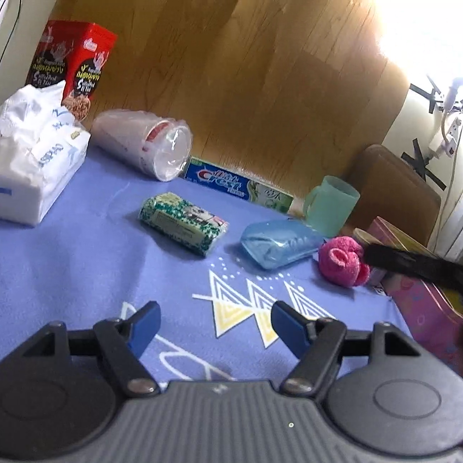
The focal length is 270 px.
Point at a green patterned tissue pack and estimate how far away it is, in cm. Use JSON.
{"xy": [183, 222], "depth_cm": 23.4}
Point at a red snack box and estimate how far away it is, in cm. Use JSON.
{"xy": [74, 82], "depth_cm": 25.7}
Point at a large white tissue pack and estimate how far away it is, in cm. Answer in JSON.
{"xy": [24, 167], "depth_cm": 15.2}
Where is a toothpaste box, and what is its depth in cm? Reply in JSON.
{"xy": [238, 185], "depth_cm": 44.5}
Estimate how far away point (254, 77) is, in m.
0.42
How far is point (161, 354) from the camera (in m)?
0.14
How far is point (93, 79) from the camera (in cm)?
29.6
